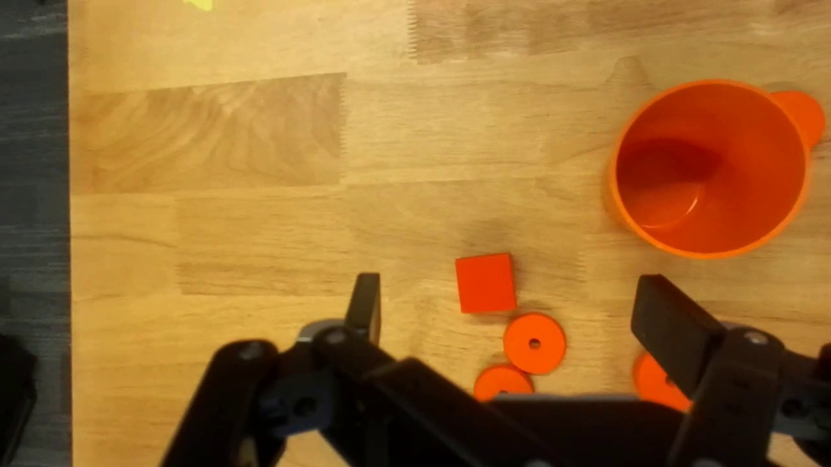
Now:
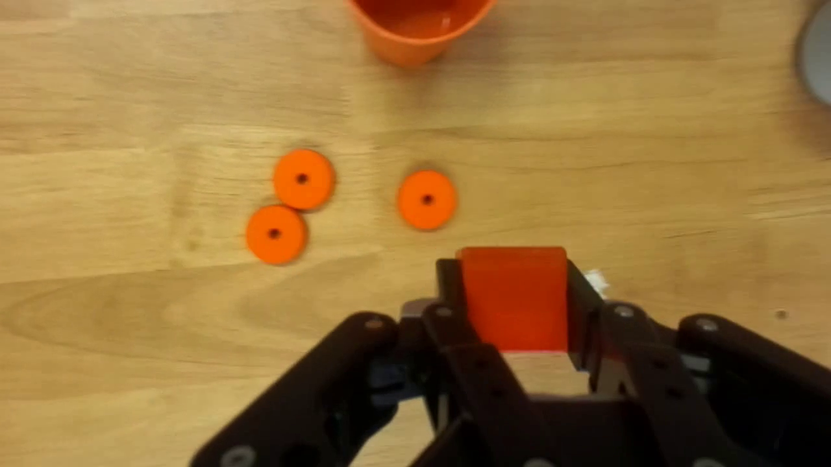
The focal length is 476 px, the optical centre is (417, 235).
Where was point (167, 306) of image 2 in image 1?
hidden
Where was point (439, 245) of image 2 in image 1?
hidden
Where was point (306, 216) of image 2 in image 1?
[535, 379]
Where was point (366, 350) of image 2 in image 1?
on the gripper
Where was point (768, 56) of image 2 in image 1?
out of view
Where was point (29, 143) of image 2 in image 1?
[297, 287]
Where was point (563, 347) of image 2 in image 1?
on the gripper
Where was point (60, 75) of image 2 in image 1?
[327, 232]
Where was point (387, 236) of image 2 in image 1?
hidden
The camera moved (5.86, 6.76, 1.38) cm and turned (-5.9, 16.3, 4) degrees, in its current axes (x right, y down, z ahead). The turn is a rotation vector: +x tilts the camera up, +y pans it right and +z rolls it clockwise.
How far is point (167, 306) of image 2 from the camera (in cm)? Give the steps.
Match in image 1: hidden, so can't triangulate
Depth ≈ 30.0 cm
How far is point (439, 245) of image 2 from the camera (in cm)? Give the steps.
Match in image 1: hidden, so can't triangulate
Depth ≈ 31.2 cm
